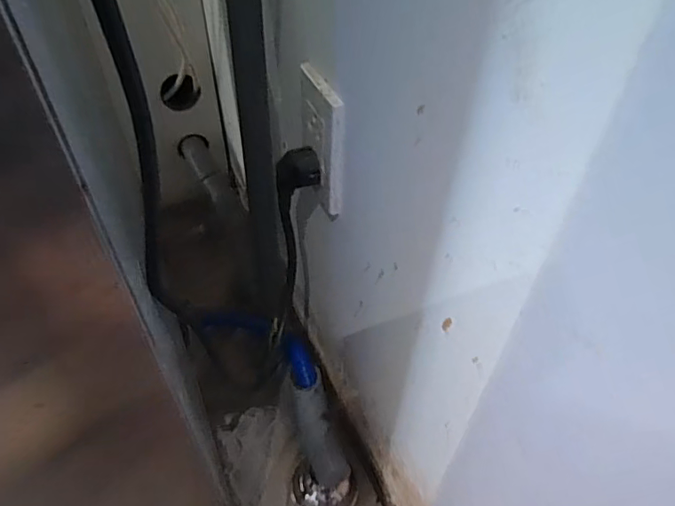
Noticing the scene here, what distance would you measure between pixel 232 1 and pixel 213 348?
47.7cm

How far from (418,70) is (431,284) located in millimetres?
146

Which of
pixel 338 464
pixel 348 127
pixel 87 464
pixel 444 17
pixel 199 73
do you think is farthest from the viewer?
pixel 199 73

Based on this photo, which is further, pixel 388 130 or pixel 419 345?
pixel 419 345

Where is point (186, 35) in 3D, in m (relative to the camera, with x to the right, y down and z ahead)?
(-0.219, -0.315, 0.779)

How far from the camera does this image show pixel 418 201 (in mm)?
357

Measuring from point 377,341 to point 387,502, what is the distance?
0.253 metres

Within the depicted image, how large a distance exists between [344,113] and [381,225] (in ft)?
0.304

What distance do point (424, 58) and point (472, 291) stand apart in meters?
0.140

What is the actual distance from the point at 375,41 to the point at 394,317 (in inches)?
8.93

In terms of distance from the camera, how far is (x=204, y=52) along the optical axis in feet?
2.614

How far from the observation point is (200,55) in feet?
2.613

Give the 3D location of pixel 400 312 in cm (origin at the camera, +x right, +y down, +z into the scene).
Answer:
(5.2, 4.9, 44.7)

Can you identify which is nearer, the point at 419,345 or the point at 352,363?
the point at 419,345

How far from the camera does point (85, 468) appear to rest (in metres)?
0.673

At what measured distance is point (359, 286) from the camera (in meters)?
0.523

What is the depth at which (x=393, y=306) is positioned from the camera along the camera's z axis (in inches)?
18.03

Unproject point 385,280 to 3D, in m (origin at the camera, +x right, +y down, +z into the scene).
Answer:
(0.041, 0.023, 0.450)

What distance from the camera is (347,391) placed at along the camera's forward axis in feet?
2.280

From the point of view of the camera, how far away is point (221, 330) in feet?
2.642

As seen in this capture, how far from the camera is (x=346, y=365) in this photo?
2.191ft

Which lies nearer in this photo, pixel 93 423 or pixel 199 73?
pixel 93 423

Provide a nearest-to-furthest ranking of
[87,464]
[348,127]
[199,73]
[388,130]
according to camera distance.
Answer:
[388,130]
[348,127]
[87,464]
[199,73]
